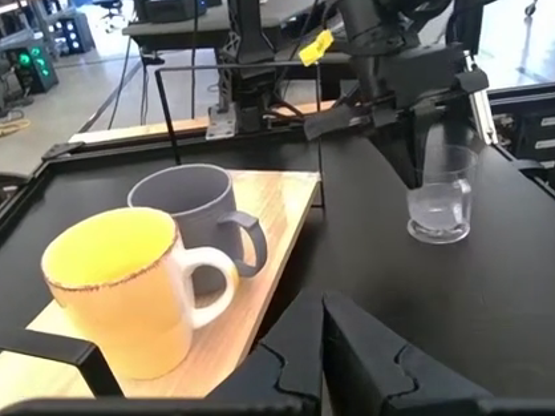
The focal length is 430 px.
fingertips to the orange mug located at (136, 285):
16.5 cm
distance, fingertips to the blue-grey mug located at (189, 190):
29.7 cm
